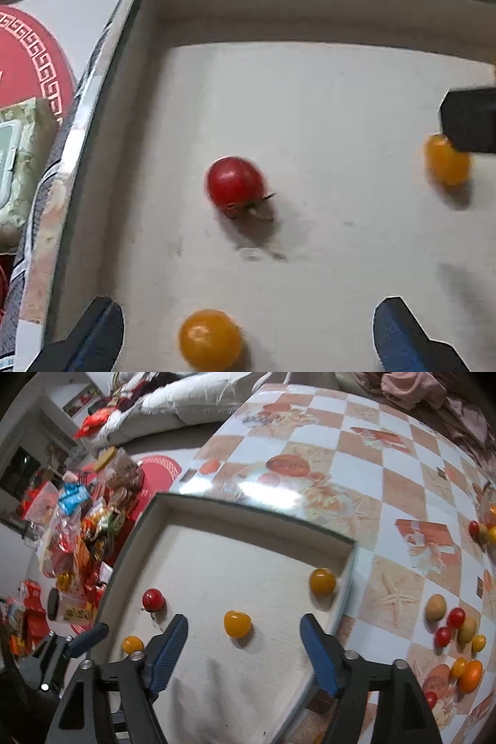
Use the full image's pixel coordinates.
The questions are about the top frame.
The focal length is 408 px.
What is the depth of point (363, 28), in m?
0.195
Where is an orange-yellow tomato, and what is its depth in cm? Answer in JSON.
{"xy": [445, 160], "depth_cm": 14.3}
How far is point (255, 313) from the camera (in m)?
0.143
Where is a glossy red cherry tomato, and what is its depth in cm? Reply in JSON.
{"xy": [236, 183], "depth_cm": 14.2}
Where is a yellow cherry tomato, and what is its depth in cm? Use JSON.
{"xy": [211, 339], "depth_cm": 12.2}
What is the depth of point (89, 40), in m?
0.948
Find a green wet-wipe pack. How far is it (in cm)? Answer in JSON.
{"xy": [0, 173], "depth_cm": 32.9}
